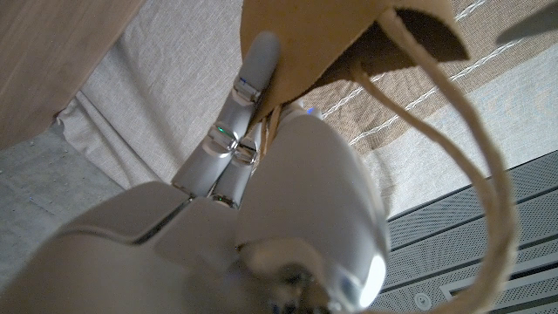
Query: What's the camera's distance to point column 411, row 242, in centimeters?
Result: 119.0 centimeters
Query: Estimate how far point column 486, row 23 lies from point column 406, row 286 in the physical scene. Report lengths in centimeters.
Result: 116.1 centimeters
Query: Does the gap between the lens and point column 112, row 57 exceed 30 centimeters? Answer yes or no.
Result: Yes
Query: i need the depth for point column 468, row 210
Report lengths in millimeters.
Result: 1113 millimeters
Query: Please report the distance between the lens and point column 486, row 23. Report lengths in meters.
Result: 0.383 meters
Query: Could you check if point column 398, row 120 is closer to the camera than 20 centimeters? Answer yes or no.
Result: No
